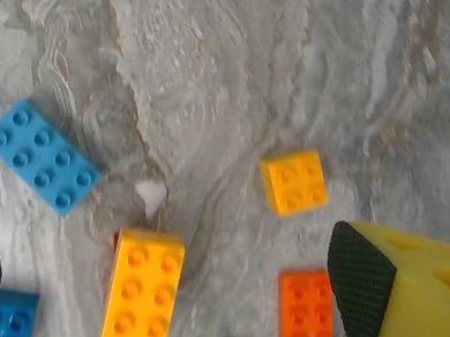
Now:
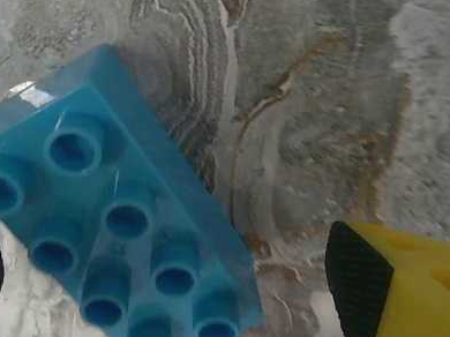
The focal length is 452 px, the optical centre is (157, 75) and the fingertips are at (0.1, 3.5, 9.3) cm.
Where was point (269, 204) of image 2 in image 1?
[102, 146]
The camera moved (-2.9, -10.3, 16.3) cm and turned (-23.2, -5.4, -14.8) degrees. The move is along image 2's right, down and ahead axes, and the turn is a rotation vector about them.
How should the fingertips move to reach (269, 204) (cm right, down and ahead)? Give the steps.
In image 1: (102, 146)
Lens distortion: small
Without the rotation = (102, 146) rotated by (23.2, 5.4, 14.8) degrees = (152, -49)
Parallax in y = -49 - 204 = -253 px
Pixels from centre = -49 - 75 = -124 px
Depth = (focal length * move down - pixels from centre * move ahead) / parallax = (452 * (-10.3) - (-124) * 16.3) / (-253) = (-4655.6 - (-2021.2)) / (-253) = -2634.4 / (-253) = 10.4 cm
Right of the camera = (x - centre x) * depth / focal length = (269 - 157) * 10.4 / 452 = 2.6 cm
Down from the camera = (y - centre y) * depth / focal length = (204 - 75) * 10.4 / 452 = 3.0 cm
From the fingertips = (right, down, depth) - fingertips = (2.6, 3.0, 10.4) - (0.1, 3.5, 9.3) = (2.5, -0.5, 1.1) cm
Between the fingers? maybe
